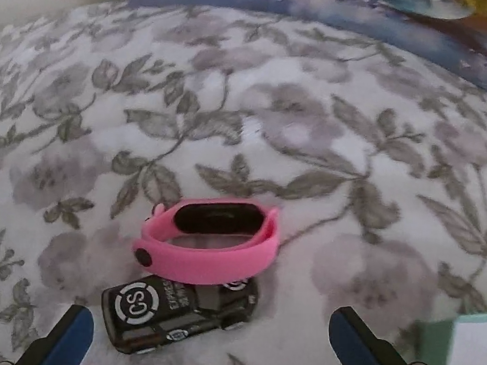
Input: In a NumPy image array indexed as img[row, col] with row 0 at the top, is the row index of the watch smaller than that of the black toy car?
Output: Yes
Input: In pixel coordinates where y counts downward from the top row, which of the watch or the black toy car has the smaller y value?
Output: The watch
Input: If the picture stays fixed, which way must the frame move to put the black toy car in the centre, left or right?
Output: Left
